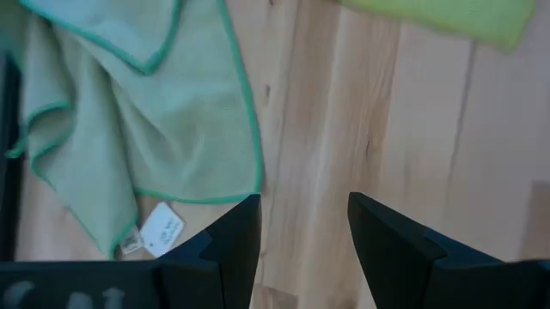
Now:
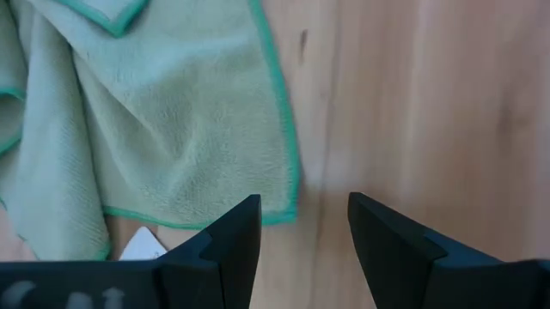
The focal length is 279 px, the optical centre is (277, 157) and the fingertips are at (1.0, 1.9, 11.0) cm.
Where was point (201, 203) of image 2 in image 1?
[202, 188]
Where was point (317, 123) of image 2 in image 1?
[274, 142]
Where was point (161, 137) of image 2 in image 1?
[177, 145]
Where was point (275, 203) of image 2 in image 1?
[248, 188]
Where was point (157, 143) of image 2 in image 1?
[174, 148]
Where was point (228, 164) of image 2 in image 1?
[220, 164]
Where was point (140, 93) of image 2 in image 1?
[163, 116]
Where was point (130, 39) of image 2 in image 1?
[154, 77]
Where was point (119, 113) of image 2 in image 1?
[146, 127]
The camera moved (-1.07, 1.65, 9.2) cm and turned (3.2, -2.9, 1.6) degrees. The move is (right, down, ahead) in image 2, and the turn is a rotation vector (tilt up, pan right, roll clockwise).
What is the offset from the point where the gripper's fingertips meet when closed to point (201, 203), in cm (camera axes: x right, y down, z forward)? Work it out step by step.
In image 1: (202, 188)
Lens distortion: small
With the camera's turn undone = (202, 188) rotated by (-3.2, 2.9, -1.6) degrees = (218, 205)
Parallax in x = 218 − 201 = 17 px
Pixels from centre = 218 − 277 = -59 px
Depth = (focal length × move right − pixels from centre × move ahead) ÷ parallax = (279 × (-1.07) − (-59) × 9.2) ÷ 17 = (-298.53 − (-542.8)) ÷ 17 = 244.27 ÷ 17 = 14.4 cm
Right of the camera = (x − centre x) × depth ÷ focal length = (201 − 277) × 14.4 ÷ 279 = -3.9 cm
Down from the camera = (y − centre y) × depth ÷ focal length = (203 − 157) × 14.4 ÷ 279 = 2.4 cm
Offset = (right, down, depth) − fingertips = (-3.9, 2.4, 14.4) − (1.0, 1.9, 11.0) = (-4.9, 0.5, 3.4) cm
Between the fingers? no
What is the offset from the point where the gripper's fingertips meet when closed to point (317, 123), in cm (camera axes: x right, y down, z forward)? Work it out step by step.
In image 1: (274, 142)
Lens distortion: small
With the camera's turn undone = (274, 142) rotated by (-3.2, 2.9, -1.6) degrees = (288, 157)
Parallax in y = 157 − 123 = 34 px
Pixels from centre = 157 − 157 = 0 px
Depth = (focal length × move down − pixels from centre × move ahead) ÷ parallax = (279 × 1.65 − 0 × 9.2) ÷ 34 = (460.35 − 0) ÷ 34 = 460.35 ÷ 34 = 13.5 cm
Right of the camera = (x − centre x) × depth ÷ focal length = (317 − 277) × 13.5 ÷ 279 = 1.9 cm
Down from the camera = (y − centre y) × depth ÷ focal length = (123 − 157) × 13.5 ÷ 279 = -1.6 cm
Offset = (right, down, depth) − fingertips = (1.9, -1.6, 13.5) − (1.0, 1.9, 11.0) = (0.9, -3.5, 2.5) cm
Between the fingers? no
